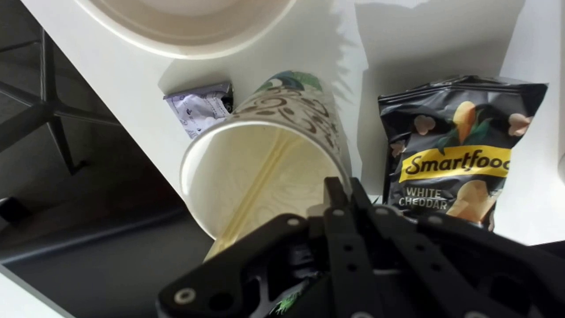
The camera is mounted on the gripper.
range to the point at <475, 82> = 10in
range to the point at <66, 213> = 37in
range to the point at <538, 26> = 9in
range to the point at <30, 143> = 56in
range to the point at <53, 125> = 47in
